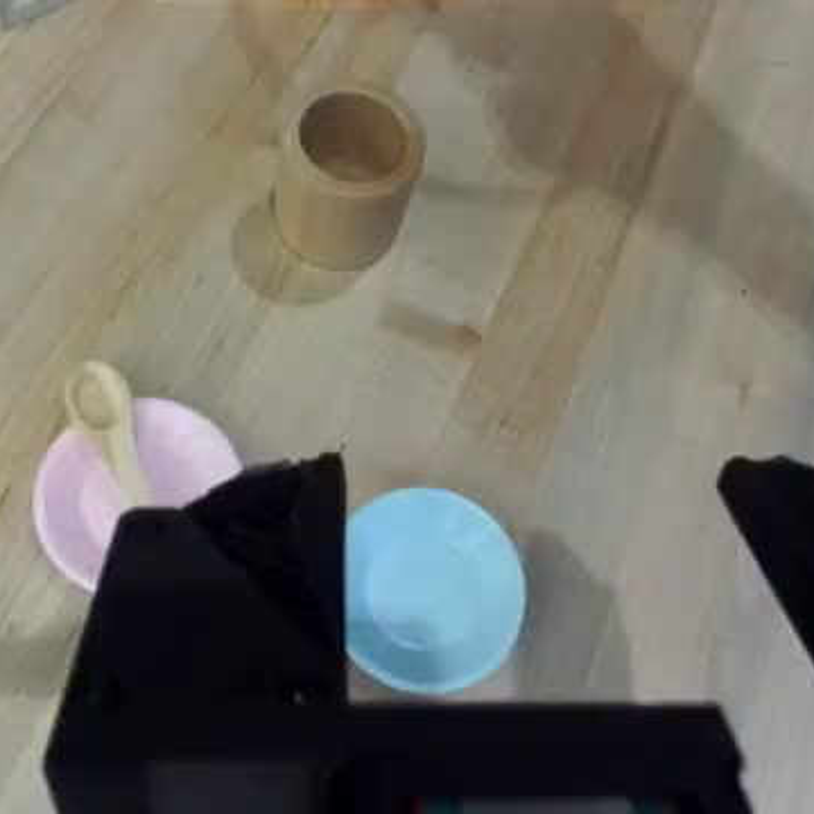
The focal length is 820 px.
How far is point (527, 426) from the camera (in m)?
0.36
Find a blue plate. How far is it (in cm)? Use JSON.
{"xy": [433, 564], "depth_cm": 32.9}
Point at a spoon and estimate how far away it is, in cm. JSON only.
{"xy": [96, 387], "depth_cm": 32.3}
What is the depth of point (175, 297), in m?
0.36
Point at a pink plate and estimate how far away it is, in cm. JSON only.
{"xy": [186, 453], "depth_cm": 32.9}
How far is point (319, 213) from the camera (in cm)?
33.8
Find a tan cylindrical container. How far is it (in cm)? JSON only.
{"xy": [351, 145], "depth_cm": 35.9}
